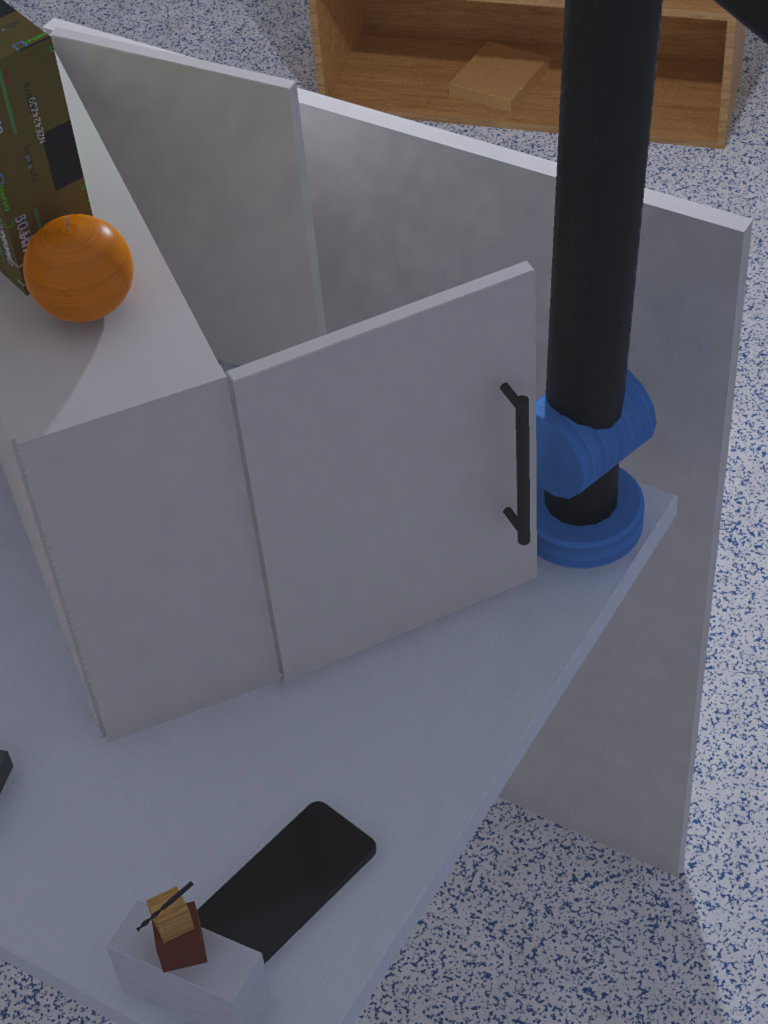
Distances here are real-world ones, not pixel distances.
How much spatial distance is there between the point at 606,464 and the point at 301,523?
0.288 metres

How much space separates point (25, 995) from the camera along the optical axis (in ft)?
7.401

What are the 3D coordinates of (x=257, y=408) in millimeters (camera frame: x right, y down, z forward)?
(-94, -77, 1324)

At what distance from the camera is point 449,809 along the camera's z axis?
1463 millimetres

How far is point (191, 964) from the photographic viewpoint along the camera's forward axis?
1.302 metres

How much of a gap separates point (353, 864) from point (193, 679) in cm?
21.8

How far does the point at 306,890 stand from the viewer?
4.628 ft

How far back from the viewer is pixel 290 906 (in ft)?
4.600

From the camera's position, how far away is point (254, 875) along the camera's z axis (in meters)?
1.423

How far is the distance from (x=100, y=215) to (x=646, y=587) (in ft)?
2.573

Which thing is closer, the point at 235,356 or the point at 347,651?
the point at 347,651

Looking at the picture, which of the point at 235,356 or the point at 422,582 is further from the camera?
the point at 235,356

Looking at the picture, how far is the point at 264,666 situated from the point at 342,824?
0.168 metres

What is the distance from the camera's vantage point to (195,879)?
1.434m

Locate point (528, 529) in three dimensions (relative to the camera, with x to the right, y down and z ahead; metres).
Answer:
(0.123, 0.015, 1.510)

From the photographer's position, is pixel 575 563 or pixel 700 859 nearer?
pixel 575 563

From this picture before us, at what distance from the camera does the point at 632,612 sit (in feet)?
6.495
